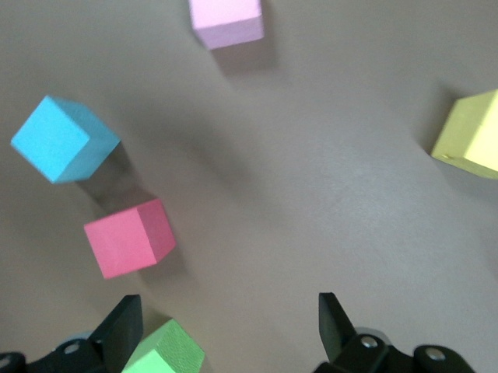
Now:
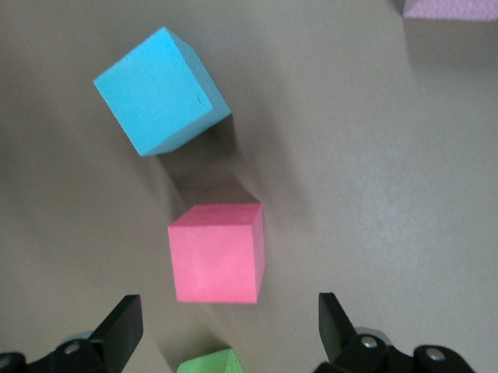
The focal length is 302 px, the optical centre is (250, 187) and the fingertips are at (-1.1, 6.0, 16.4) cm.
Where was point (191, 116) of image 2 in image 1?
[77, 148]
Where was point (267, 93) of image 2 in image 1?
[140, 120]
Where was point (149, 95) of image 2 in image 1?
[48, 141]
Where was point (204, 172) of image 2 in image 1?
[115, 187]
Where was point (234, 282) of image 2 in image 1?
[138, 253]
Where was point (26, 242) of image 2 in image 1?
out of view
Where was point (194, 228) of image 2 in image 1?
[101, 222]
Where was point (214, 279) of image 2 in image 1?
[124, 254]
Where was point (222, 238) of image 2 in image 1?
[120, 223]
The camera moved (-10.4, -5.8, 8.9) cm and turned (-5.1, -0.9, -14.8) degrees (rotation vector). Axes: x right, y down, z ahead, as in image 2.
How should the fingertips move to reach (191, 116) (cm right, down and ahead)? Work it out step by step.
Same point in image 1: (77, 148)
Lens distortion: small
Corrected for the turn = (77, 148) rotated by (5.1, 0.9, 14.8) degrees = (99, 78)
Disparity in x = 99 - 191 = -92 px
Pixels from centre = 99 - 250 = -151 px
Depth = (focal length * move right - pixels from centre * move ahead) / disparity = (302 * (-10.4) - (-151) * 8.9) / (-92) = (-3140.8 - (-1343.9)) / (-92) = -1796.9 / (-92) = 19.5 cm
Right of the camera = (x - centre x) * depth / focal length = (191 - 250) * 19.5 / 302 = -3.8 cm
Down from the camera = (y - centre y) * depth / focal length = (116 - 187) * 19.5 / 302 = -4.6 cm
Offset = (right, down, depth) - fingertips = (-3.8, -4.6, 19.5) - (-1.1, 6.0, 16.4) = (-2.7, -10.6, 3.1) cm
If I closed now, would that point be between the fingertips? no
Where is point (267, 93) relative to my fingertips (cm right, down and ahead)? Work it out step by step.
Same point in image 1: (140, 120)
Lens distortion: small
Corrected for the turn = (140, 120) rotated by (5.1, 0.9, 14.8) degrees = (167, 66)
Disparity in x = 167 - 267 = -100 px
Pixels from centre = 167 - 250 = -83 px
Depth = (focal length * move right - pixels from centre * move ahead) / disparity = (302 * (-10.4) - (-83) * 8.9) / (-100) = (-3140.8 - (-738.7)) / (-100) = -2402.1 / (-100) = 24.0 cm
Right of the camera = (x - centre x) * depth / focal length = (267 - 250) * 24.0 / 302 = 1.4 cm
Down from the camera = (y - centre y) * depth / focal length = (93 - 187) * 24.0 / 302 = -7.5 cm
Offset = (right, down, depth) - fingertips = (1.4, -7.5, 24.0) - (-1.1, 6.0, 16.4) = (2.5, -13.5, 7.6) cm
If I closed now, would that point be between the fingertips? no
